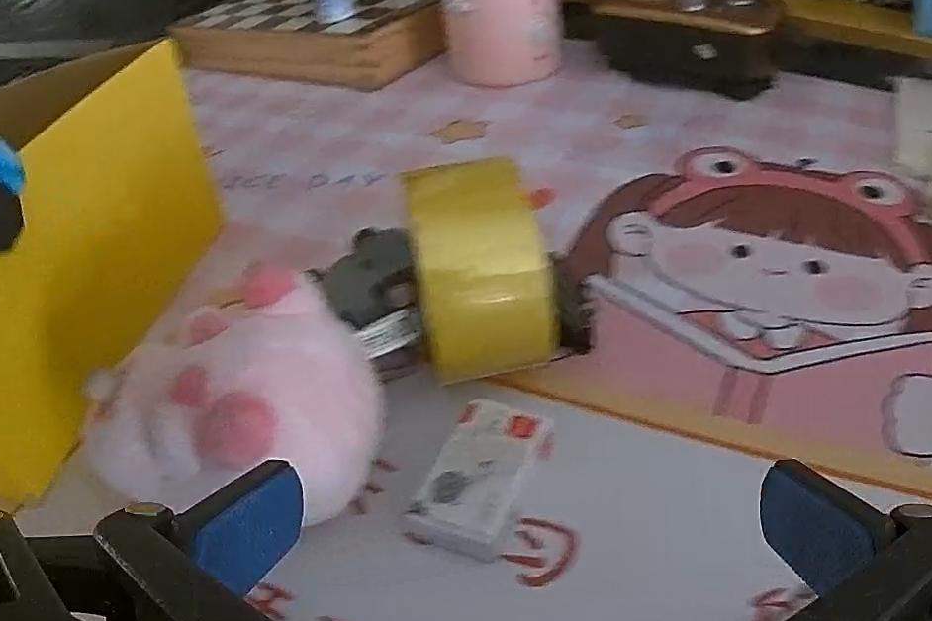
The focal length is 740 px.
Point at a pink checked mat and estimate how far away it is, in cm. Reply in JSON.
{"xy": [654, 110], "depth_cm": 48.6}
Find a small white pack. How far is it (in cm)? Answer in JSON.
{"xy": [478, 476], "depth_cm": 24.3}
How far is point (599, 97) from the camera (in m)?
0.509
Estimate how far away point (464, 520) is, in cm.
23.1
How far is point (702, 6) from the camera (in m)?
0.486
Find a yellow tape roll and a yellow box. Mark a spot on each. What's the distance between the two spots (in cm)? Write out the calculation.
Yellow tape roll: pixel (481, 268), depth ≈ 24.9 cm
Yellow box: pixel (90, 248), depth ≈ 29.8 cm
Offset in the image plane ≈ 18.6 cm
Depth offset = 29.8 - 24.9 = 4.9 cm
Straight-line distance = sqrt(offset in the image plane^2 + depth offset^2) = sqrt(18.6^2 + 4.9^2) = 19.2 cm
